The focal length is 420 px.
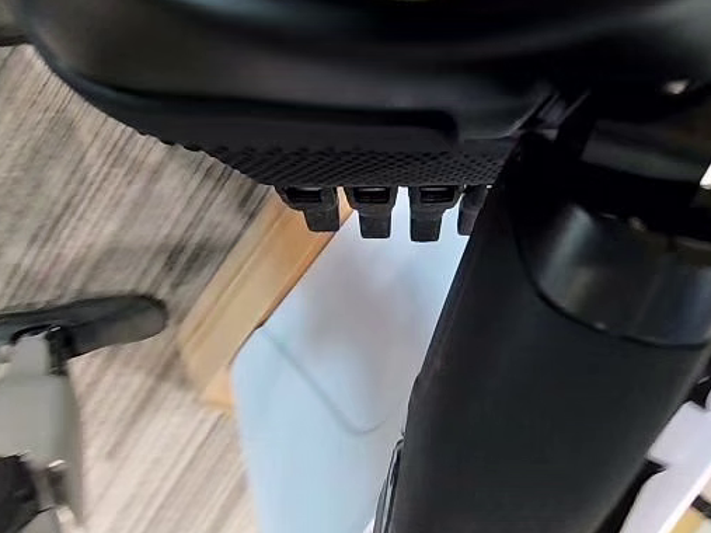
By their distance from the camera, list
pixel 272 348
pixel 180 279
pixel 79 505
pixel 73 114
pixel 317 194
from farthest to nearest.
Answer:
1. pixel 180 279
2. pixel 73 114
3. pixel 272 348
4. pixel 79 505
5. pixel 317 194

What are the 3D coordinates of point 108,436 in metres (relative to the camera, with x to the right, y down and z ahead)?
(-0.343, 0.241, 0.647)

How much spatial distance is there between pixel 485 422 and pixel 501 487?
0.042 feet

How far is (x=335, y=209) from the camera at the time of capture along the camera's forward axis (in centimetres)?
16.2

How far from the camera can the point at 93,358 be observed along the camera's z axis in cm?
59.7

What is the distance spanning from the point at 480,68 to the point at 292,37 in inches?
0.81

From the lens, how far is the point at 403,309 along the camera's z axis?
29.4 cm

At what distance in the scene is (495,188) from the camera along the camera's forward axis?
0.195ft

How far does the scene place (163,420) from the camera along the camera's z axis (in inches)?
26.53

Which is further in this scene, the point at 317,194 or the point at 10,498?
the point at 10,498

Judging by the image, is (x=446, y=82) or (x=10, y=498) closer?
(x=446, y=82)

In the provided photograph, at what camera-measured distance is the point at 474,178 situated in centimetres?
8.9

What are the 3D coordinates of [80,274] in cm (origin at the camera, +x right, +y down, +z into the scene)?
(-32.5, 1.0, 55.5)

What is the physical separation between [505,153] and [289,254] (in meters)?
0.419

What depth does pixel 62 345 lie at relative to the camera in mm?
516

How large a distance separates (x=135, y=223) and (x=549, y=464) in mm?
581

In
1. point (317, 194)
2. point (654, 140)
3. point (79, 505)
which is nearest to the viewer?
point (654, 140)

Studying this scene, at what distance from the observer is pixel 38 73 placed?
18.50 inches

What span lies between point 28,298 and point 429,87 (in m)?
0.629

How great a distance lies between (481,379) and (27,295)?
0.624m

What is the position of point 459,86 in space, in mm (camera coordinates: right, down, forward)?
(12, -21, 49)

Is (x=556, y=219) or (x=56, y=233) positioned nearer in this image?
(x=556, y=219)

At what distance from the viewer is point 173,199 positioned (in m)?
0.560
